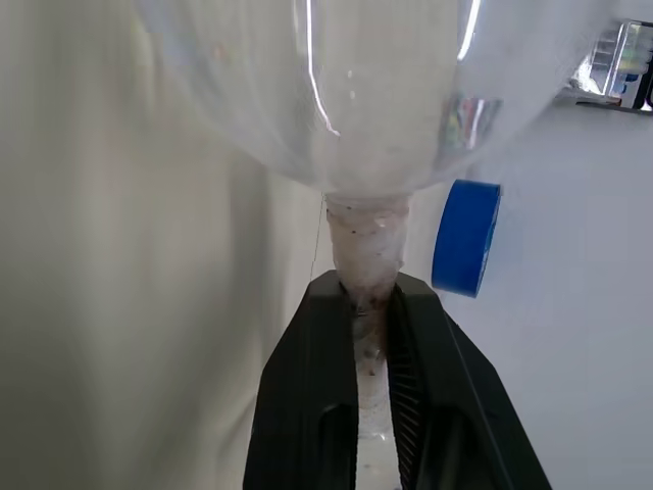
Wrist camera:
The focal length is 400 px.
Q1. How much distance lies between the spot at pixel column 137, row 135 and the spot at pixel column 109, row 402, point to point?
A: 0.030 metres
B: 0.047 metres
A1. B

Q2. how far away is the spot at pixel column 127, row 277 from the camera in this shot
A: 0.070 metres
B: 0.143 metres
C: 0.608 metres
D: 0.295 metres
A2. A

Q3. Let me know the depth of the spot at pixel column 171, row 164.
A: 0.051 metres
B: 0.074 metres
A3. B

Q4. Is the spot at pixel column 165, row 297 less than 0.04 metres away from where the picture was taken?
A: No
B: Yes
A4. A

Q5. Report the depth value at the spot at pixel column 137, row 135.
A: 0.137 metres
B: 0.067 metres
A5. B

Q6. When you look at this photo, can you tell me which of the two, the spot at pixel column 215, row 234 or the spot at pixel column 118, row 76, is positioned farther away from the camera that took it?
A: the spot at pixel column 215, row 234
B: the spot at pixel column 118, row 76
A6. A

Q7. Looking at this photo, what's the depth of the spot at pixel column 109, row 402?
A: 0.142 metres
B: 0.069 metres
A7. B

Q8. Could you work out the distance between the spot at pixel column 215, row 234 and the spot at pixel column 171, row 164 (m)?
A8. 0.020 metres

